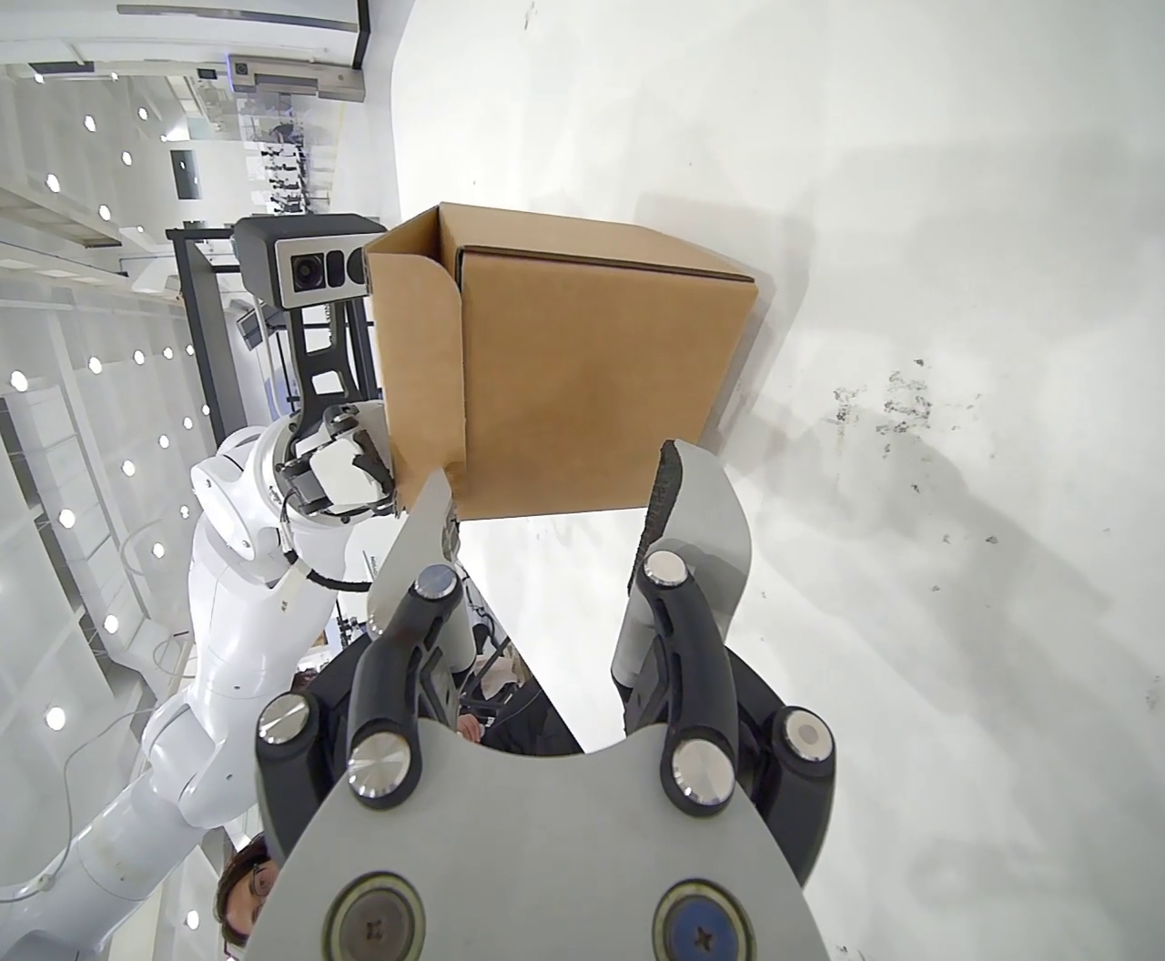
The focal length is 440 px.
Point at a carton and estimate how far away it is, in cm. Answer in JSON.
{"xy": [599, 381], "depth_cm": 12.3}
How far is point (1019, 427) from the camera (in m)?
0.081
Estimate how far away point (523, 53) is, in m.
0.226
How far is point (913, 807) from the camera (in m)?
0.109
